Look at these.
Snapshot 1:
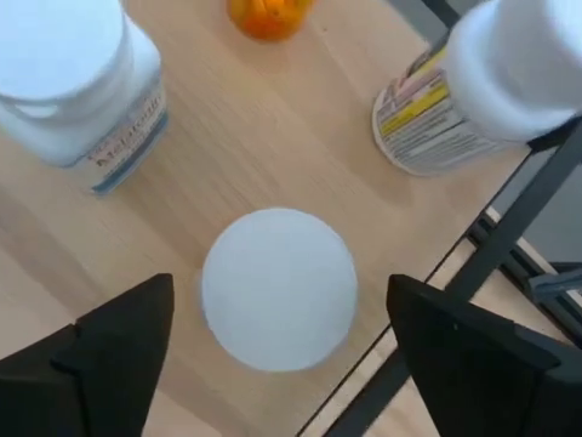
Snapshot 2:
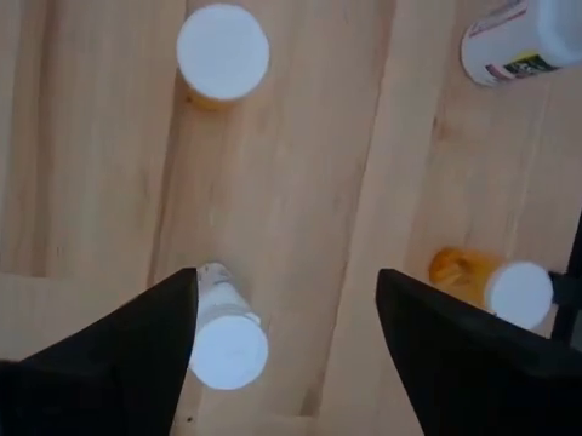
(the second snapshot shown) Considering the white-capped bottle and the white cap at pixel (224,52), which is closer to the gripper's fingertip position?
the white cap
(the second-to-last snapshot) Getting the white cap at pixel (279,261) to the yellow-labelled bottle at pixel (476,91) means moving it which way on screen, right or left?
right
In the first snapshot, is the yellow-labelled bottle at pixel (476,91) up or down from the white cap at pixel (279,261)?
up
